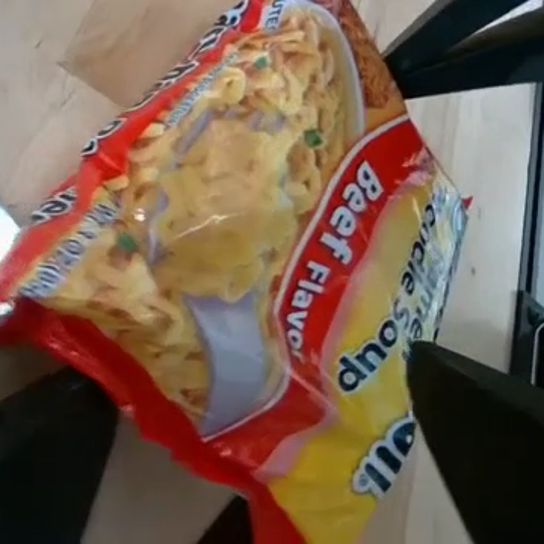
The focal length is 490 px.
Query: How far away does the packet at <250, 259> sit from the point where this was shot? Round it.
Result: 9 cm
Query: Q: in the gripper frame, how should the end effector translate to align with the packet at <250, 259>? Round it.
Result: 1 cm to the left and 3 cm up
